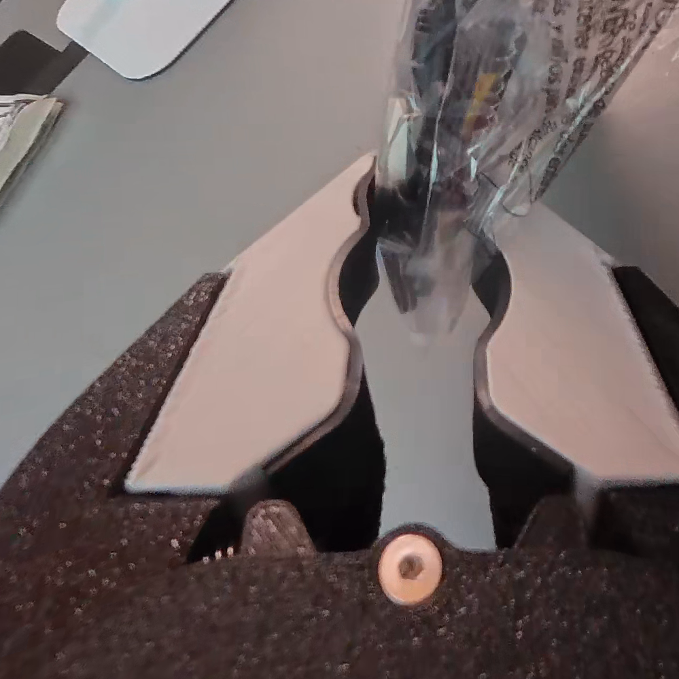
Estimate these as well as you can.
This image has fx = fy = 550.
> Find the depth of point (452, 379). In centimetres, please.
20.3 cm
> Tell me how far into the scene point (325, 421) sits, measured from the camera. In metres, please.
0.075 m
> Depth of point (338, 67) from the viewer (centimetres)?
27.6 cm
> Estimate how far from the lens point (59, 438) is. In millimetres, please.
81 mm
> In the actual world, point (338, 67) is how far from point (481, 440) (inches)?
9.9 in
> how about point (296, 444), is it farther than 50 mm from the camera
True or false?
true
